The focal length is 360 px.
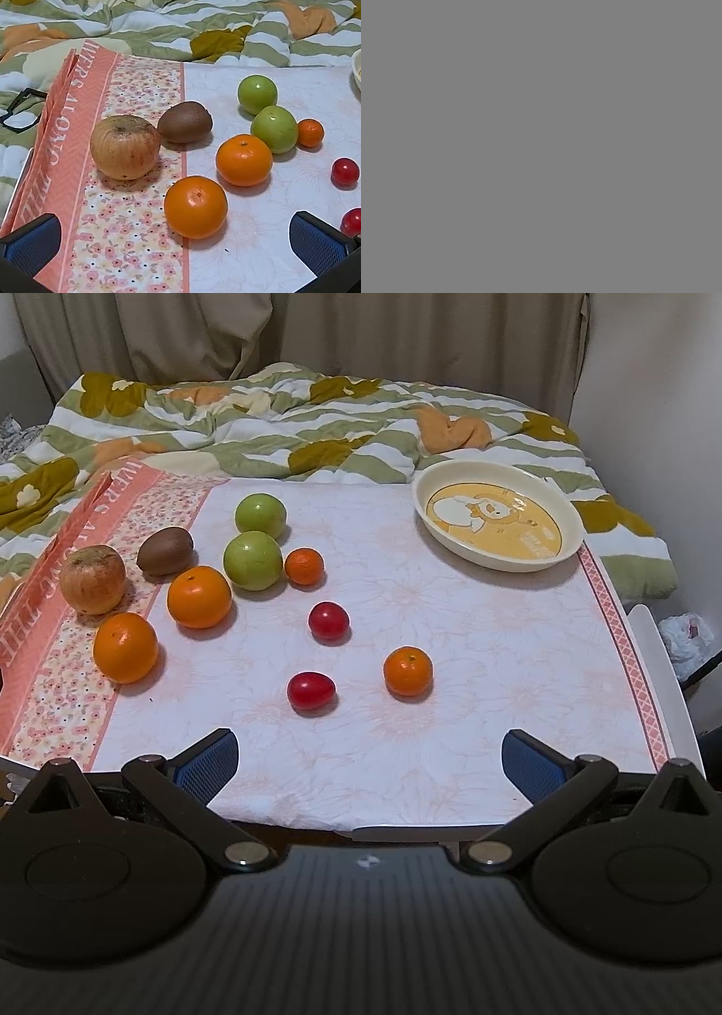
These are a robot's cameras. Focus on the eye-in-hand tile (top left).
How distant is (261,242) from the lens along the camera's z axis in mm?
329

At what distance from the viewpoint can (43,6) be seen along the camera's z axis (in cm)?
103.0

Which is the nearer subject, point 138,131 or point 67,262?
point 67,262

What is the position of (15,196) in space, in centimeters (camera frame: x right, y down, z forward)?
(-16.0, 4.9, 31.9)

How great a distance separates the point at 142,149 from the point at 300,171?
0.182 meters

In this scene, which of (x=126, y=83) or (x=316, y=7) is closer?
(x=126, y=83)

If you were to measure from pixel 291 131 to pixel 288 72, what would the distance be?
0.620 feet

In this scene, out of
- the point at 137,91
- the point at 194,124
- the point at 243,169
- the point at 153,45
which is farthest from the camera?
the point at 153,45

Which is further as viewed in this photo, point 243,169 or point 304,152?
point 304,152

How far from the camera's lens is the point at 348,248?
0.102m

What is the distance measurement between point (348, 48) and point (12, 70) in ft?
3.176

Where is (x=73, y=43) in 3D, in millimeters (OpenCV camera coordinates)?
(-286, -274, 894)

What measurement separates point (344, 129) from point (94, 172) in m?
0.324

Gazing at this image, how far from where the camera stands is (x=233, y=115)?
46.6cm

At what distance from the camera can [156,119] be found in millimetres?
462

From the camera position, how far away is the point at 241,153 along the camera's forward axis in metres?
0.359

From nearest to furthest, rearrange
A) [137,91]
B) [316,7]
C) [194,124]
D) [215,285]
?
[215,285] < [194,124] < [137,91] < [316,7]

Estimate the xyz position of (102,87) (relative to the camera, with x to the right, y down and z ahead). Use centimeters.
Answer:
(-11.6, -8.7, 51.5)

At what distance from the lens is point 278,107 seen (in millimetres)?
399

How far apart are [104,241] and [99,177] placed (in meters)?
0.084

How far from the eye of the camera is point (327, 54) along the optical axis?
96.2 cm

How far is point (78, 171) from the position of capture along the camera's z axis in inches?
15.61

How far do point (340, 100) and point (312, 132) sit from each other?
5.08 inches
